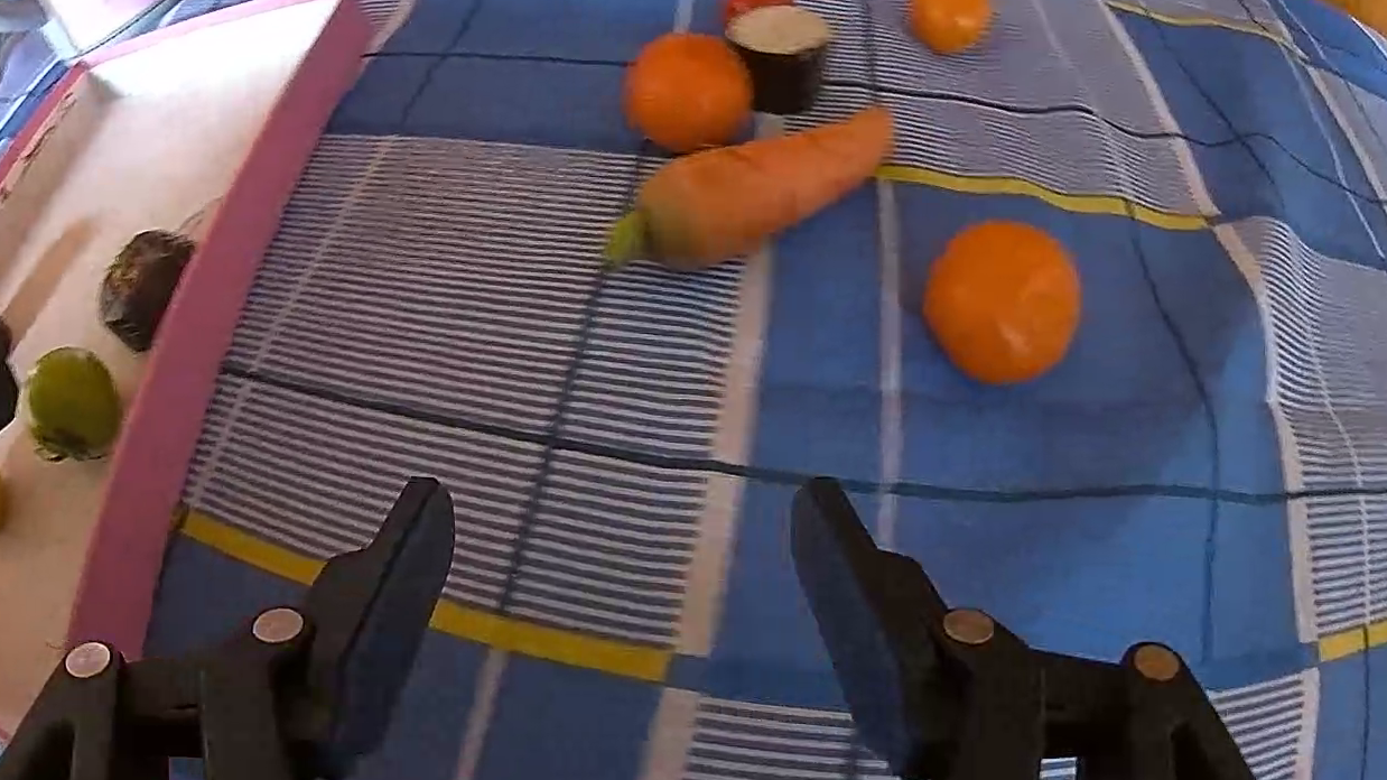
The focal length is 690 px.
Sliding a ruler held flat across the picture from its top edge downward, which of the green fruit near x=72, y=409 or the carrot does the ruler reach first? The carrot
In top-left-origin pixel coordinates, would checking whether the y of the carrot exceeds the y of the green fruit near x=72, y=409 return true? No
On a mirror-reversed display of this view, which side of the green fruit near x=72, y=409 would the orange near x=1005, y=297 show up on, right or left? Left
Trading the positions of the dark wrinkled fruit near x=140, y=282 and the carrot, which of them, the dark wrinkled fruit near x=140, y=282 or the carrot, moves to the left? The carrot
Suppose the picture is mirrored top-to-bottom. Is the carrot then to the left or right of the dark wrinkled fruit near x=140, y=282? Right
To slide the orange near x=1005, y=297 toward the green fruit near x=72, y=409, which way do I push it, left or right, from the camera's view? Left
